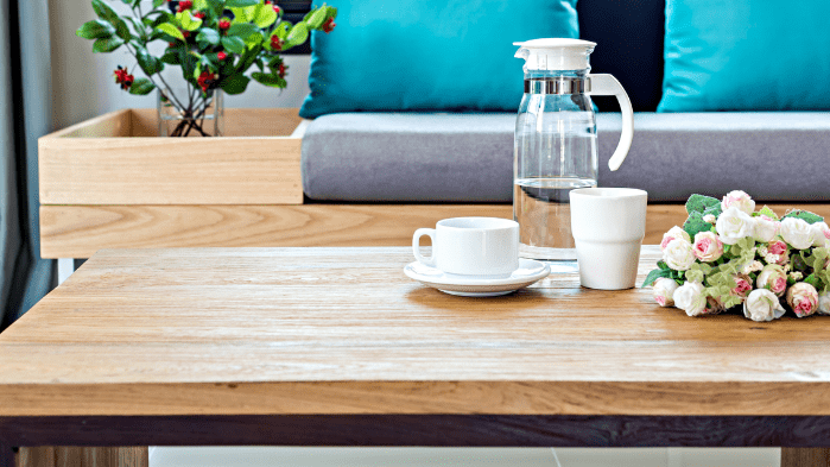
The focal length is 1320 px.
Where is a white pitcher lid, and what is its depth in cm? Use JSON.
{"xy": [555, 54], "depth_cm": 146.3}
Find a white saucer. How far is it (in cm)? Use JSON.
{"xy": [479, 285], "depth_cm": 133.4}
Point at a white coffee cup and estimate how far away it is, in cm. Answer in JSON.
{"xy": [471, 247], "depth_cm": 134.7}
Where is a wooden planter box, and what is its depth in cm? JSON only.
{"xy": [173, 161], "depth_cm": 222.3}
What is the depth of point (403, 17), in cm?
257.4
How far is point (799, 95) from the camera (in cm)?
251.4
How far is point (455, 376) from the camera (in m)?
1.121
